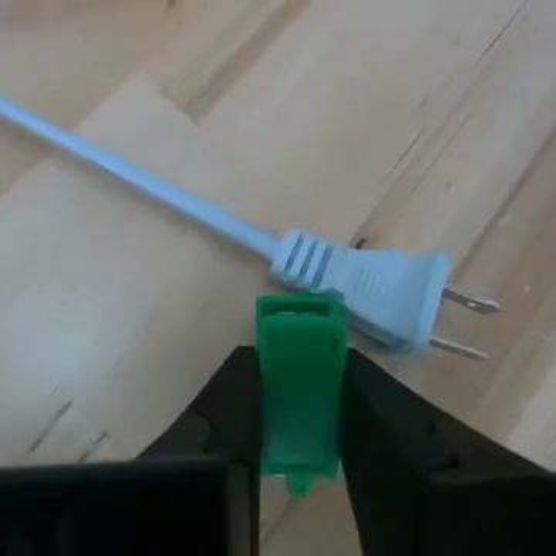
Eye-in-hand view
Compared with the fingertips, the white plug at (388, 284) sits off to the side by 18 mm right.
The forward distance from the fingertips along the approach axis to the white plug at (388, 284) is 8 mm.
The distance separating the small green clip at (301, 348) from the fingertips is 15 mm.
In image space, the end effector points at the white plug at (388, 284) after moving up.
